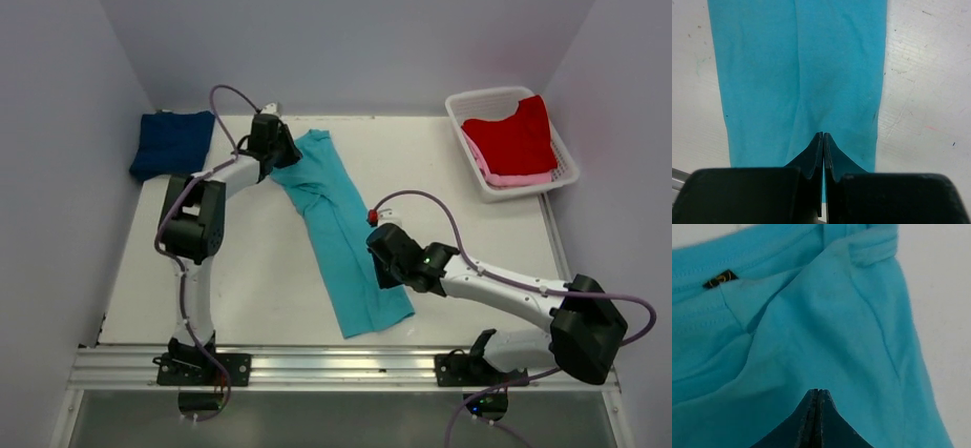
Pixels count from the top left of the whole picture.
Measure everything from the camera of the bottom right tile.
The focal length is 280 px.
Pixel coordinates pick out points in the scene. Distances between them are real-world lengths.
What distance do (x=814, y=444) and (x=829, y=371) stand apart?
0.343 feet

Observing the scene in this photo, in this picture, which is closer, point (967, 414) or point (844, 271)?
point (844, 271)

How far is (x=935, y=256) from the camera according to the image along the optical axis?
0.254 m

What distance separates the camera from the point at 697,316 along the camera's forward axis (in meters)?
0.155

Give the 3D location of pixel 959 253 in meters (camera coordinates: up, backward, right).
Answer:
(0.080, -0.269, 0.134)

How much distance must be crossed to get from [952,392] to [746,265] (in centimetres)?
21.0

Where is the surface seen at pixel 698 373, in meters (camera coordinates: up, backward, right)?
(-0.020, -0.153, -0.066)

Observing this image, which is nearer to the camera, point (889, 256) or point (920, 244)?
point (889, 256)

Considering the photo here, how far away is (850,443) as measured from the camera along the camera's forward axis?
0.079 meters

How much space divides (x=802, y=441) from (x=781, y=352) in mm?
96

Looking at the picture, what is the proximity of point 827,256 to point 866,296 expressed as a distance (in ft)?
0.130

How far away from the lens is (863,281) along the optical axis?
18.9 cm

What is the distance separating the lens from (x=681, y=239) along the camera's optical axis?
0.541 feet

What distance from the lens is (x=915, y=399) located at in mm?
200

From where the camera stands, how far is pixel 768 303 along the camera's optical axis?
0.566 feet

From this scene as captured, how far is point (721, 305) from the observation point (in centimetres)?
16.1

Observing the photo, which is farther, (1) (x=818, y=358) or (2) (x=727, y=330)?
(1) (x=818, y=358)

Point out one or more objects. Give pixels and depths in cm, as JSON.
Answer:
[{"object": "cloth", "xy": [838, 316], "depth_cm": 17.8}]
